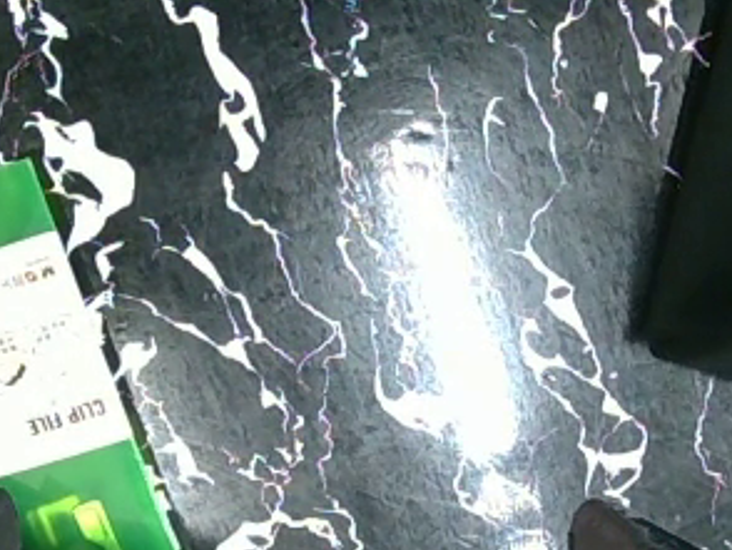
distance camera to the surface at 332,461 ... 34.1cm
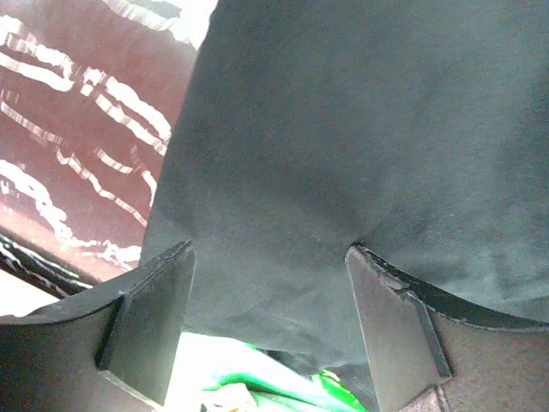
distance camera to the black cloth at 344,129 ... 11.0cm
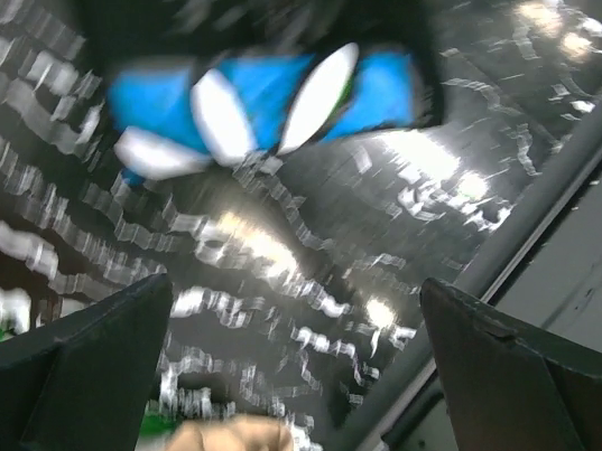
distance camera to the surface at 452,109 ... 33.0cm
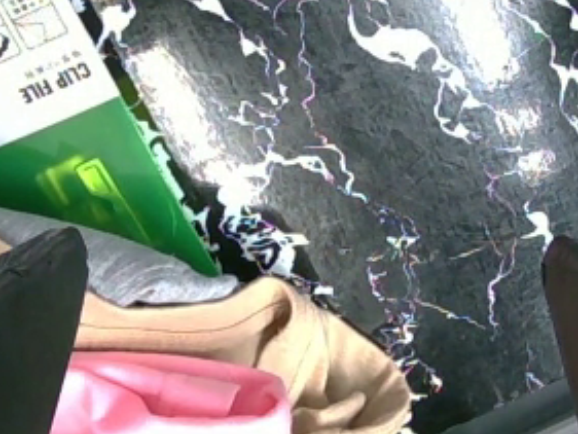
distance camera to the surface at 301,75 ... 29.6cm
